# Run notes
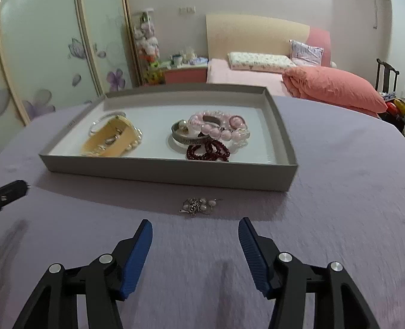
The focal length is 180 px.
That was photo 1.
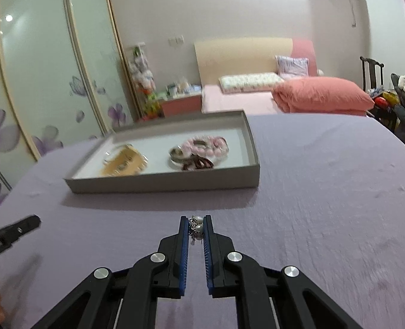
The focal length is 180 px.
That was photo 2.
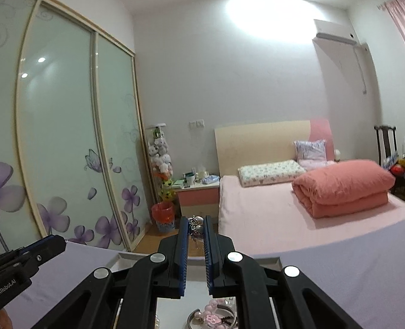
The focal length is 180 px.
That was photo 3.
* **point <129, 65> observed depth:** 196.2cm
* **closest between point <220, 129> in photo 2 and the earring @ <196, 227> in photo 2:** the earring @ <196, 227> in photo 2
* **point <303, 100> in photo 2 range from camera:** 93.5cm
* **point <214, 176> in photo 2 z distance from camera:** 22.0cm
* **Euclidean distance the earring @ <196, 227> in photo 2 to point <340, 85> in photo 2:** 135.8cm
